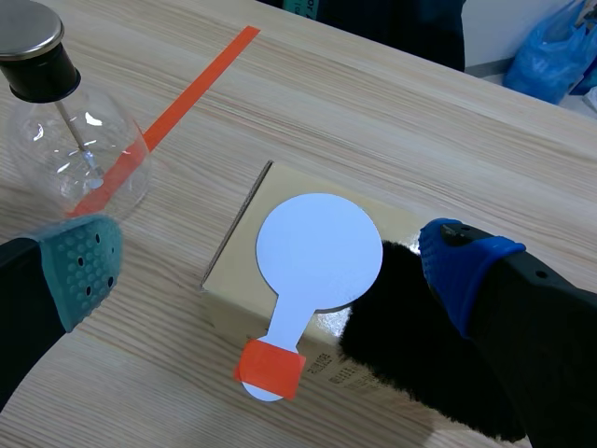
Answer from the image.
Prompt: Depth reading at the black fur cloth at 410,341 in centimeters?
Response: 18.3cm

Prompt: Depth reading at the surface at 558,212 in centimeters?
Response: 37.3cm

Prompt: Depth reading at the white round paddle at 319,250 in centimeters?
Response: 21.3cm

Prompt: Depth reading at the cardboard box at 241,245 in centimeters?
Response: 22.0cm

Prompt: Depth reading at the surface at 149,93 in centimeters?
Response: 44.9cm

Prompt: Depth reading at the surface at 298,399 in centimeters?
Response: 26.9cm

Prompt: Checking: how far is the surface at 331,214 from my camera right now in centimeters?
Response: 22.6cm

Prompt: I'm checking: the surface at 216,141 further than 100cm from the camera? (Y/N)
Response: N

